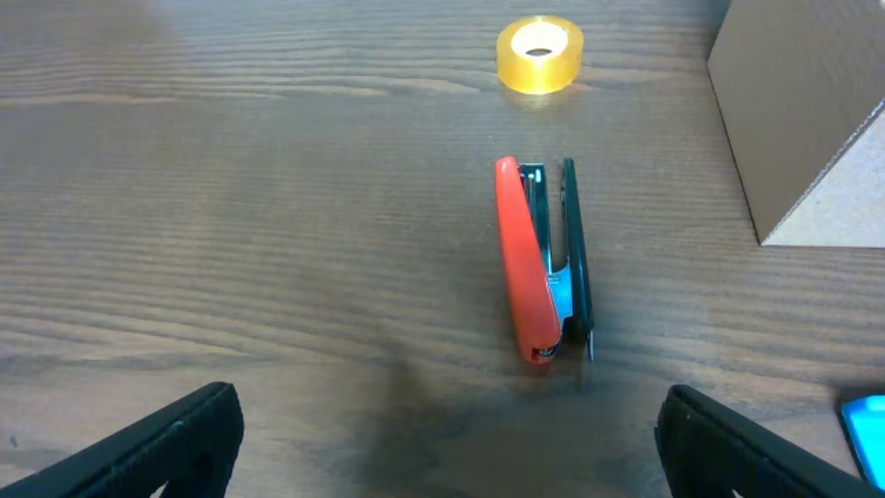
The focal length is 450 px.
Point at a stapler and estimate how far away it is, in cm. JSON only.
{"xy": [551, 309], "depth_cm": 17.7}
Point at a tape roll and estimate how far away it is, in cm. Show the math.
Position in the image: (542, 40)
Edges: (497, 54), (581, 54)
Apparent size = 581 − 497 = 84 px
Actual size ≈ 5.0 cm
Depth = focal length × actual size / apparent size = 450 × 5.0 / 84 = 26.8 cm
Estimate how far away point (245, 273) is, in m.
0.234
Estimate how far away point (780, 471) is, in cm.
6.3
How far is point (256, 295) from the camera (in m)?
0.226
